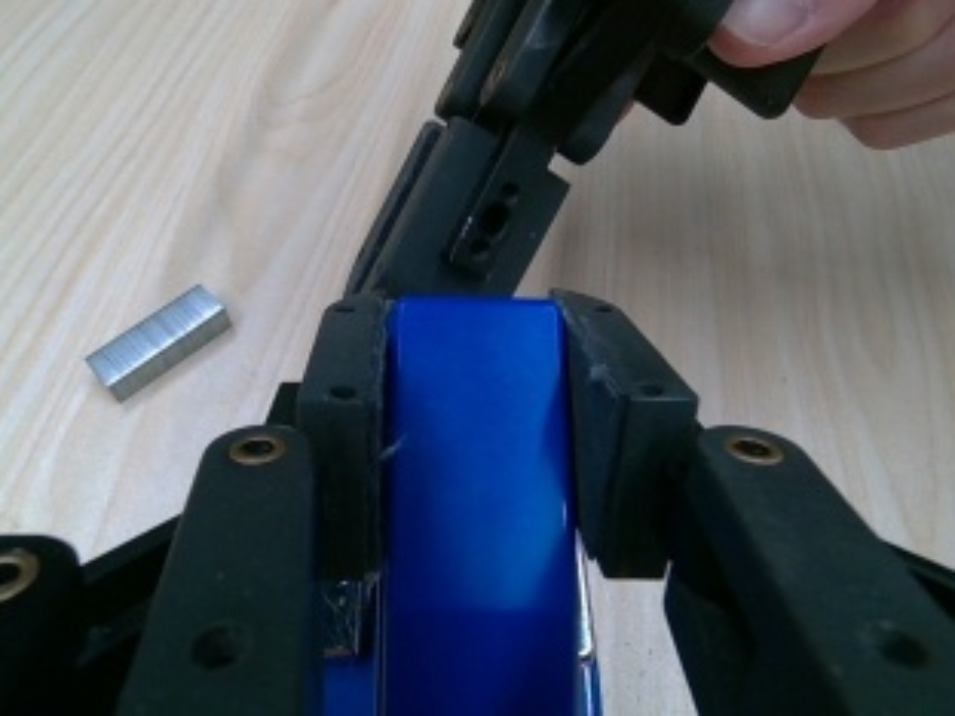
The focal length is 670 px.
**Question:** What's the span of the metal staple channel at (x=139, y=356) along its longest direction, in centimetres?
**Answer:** Roughly 3.5 centimetres at its longest.

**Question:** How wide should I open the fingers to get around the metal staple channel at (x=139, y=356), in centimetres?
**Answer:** Around 1.4 centimetres across.

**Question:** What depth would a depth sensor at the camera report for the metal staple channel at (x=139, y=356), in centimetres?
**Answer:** Roughly 17.0 centimetres from the viewpoint.

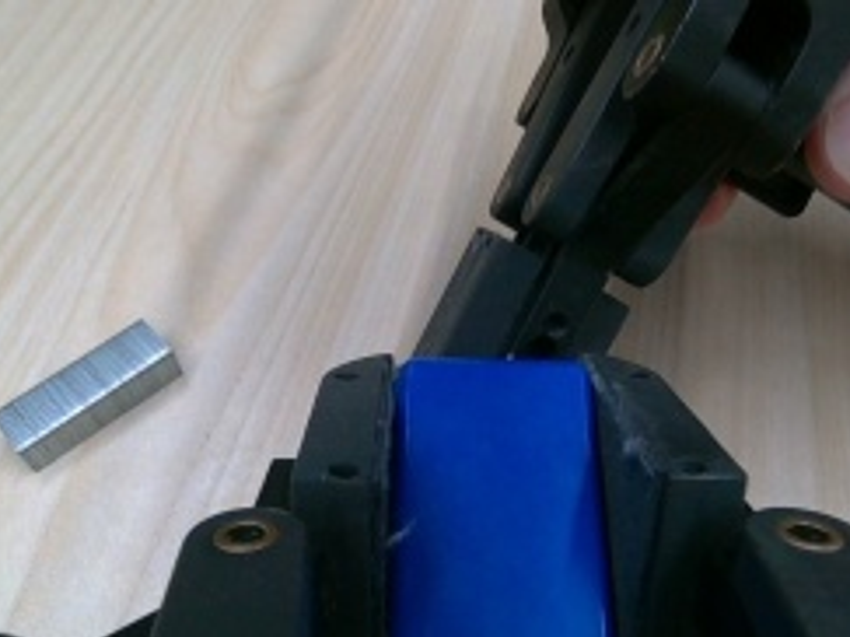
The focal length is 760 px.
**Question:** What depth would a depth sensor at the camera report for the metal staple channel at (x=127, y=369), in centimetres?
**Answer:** Roughly 15.6 centimetres from the viewpoint.

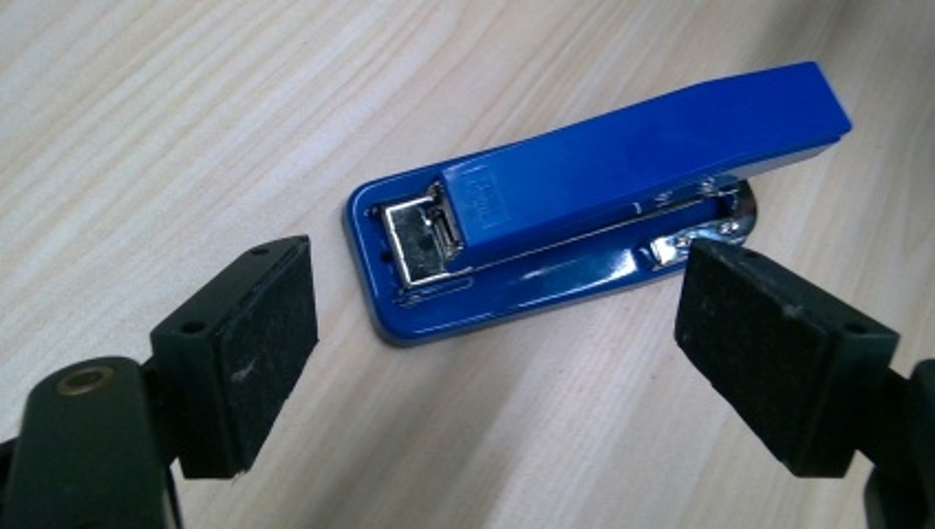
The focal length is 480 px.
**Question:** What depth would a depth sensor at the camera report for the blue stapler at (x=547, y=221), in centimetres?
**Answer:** Roughly 11.7 centimetres from the viewpoint.

